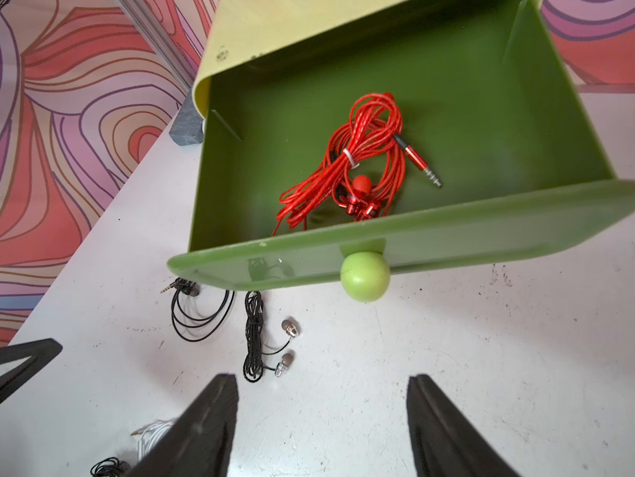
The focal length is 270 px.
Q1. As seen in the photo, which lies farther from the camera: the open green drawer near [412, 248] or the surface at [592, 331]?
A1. surface at [592, 331]

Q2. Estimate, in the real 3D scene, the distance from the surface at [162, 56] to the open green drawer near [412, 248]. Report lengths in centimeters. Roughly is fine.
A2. 76

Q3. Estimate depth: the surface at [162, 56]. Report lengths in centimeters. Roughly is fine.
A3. 63

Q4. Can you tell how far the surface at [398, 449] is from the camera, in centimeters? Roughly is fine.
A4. 24

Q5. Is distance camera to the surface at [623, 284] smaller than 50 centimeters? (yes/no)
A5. Yes

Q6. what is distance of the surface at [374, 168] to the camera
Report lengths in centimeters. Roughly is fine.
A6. 18

